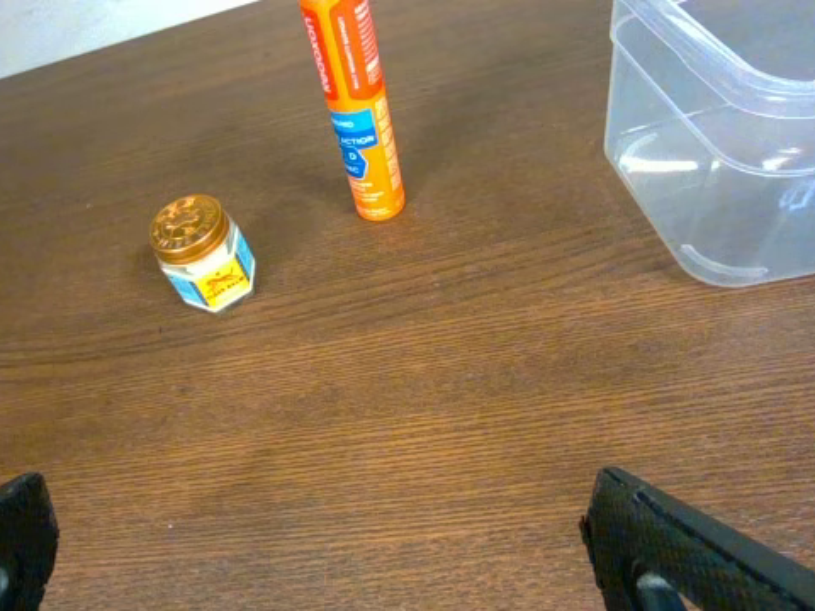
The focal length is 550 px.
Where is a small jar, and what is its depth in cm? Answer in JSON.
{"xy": [197, 240], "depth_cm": 26.1}
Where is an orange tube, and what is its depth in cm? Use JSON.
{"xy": [348, 67], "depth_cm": 23.6}
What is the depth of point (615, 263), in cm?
25.0
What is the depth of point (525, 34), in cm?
38.4
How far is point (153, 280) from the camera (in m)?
0.33
